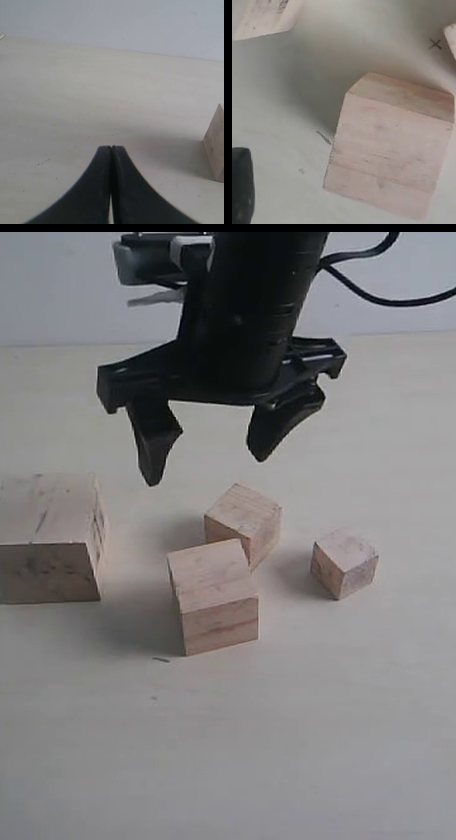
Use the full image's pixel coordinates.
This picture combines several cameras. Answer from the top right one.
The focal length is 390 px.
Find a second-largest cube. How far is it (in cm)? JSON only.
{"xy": [392, 143], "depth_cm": 21.0}
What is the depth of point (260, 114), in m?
0.29
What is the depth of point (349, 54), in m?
0.27
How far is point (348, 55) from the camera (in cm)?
27.2
